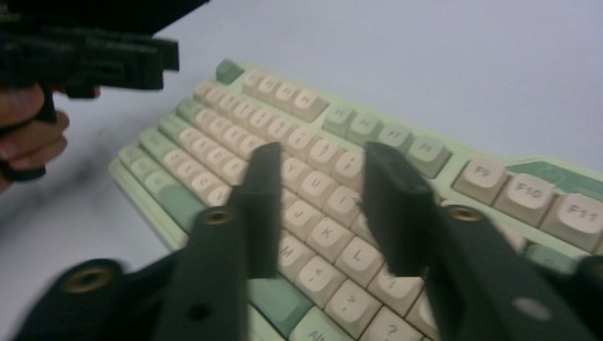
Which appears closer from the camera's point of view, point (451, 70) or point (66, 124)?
point (66, 124)

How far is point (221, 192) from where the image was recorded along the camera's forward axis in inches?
7.18

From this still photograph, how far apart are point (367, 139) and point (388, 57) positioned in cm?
14.0

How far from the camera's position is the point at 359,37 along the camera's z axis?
31.2 cm

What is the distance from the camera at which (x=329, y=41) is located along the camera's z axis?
0.320 m

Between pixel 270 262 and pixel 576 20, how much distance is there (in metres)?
0.323

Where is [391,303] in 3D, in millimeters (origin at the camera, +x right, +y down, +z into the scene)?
(37, 54, 125)

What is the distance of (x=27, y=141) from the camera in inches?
8.05

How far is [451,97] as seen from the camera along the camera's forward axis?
0.754 feet

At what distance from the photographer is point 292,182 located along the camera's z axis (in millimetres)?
174

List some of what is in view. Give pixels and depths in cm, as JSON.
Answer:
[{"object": "keyboard", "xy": [313, 162], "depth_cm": 17.8}]

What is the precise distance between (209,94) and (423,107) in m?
0.164

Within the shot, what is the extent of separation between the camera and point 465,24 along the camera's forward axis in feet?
0.928

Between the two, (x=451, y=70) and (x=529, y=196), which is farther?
(x=451, y=70)

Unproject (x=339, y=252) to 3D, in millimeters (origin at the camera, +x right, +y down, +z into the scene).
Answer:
(18, 38, 143)

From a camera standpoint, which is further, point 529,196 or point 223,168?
point 223,168

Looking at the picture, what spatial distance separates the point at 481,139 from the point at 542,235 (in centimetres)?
9.0

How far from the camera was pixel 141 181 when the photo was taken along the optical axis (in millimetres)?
208
